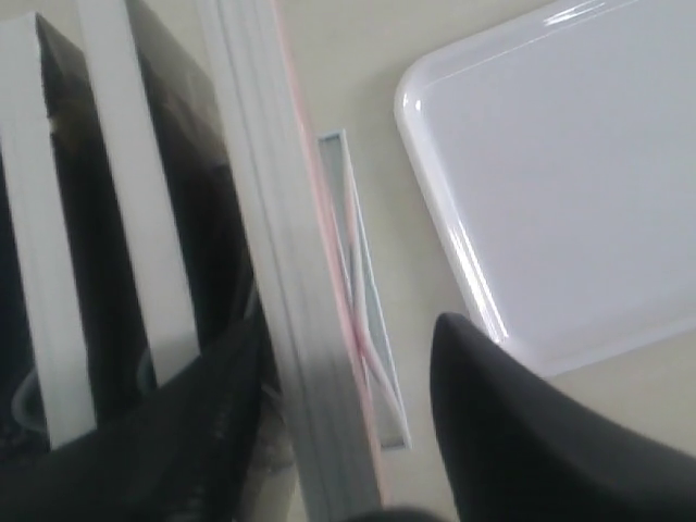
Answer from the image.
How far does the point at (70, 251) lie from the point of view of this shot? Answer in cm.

11.9cm from the camera.

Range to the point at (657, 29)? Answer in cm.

Maybe 31.0cm.

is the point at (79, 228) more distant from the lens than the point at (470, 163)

Nope.

